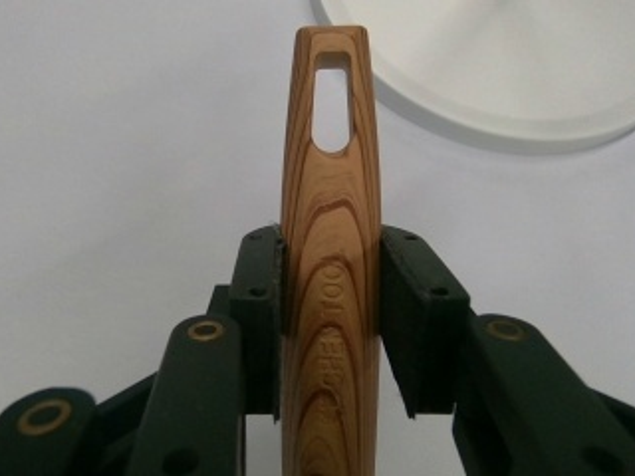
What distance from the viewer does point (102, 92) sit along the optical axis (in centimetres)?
19.2

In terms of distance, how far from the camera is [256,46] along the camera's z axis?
0.212 m

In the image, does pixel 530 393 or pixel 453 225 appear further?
pixel 453 225

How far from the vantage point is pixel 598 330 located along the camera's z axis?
0.610ft

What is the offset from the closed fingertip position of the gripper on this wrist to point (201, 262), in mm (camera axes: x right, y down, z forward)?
(-48, 2, 57)

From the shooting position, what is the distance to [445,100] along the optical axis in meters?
0.203

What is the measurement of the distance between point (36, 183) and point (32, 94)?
4.7 cm

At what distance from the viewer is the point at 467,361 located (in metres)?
0.074

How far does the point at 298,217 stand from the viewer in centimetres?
9.4

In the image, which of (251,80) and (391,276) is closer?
(391,276)

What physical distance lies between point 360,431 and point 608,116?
207 millimetres

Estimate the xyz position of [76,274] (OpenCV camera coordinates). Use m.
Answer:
(-0.095, 0.015, 0.163)

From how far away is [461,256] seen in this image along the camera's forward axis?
0.187 meters

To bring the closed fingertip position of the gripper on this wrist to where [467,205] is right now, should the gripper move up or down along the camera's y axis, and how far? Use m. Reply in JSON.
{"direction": "up", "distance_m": 0.022}

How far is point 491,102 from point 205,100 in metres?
0.137

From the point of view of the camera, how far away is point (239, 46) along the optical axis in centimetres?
21.0

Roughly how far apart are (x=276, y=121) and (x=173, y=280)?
0.282ft

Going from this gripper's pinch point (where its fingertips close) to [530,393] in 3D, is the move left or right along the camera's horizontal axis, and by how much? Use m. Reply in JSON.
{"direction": "right", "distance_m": 0.027}

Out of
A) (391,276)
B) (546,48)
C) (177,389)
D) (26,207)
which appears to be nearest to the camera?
(177,389)

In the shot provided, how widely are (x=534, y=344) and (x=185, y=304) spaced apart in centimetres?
12.8

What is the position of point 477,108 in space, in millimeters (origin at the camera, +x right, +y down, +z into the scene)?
(76, -62, 212)

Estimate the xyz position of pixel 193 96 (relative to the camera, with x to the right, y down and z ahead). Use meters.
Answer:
(-0.058, -0.066, 0.197)

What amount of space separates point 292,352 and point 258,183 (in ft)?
0.347

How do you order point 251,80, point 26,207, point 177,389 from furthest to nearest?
point 251,80 → point 26,207 → point 177,389

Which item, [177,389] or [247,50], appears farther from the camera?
[247,50]

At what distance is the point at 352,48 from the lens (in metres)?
0.097

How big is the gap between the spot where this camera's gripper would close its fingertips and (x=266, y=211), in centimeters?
7.5
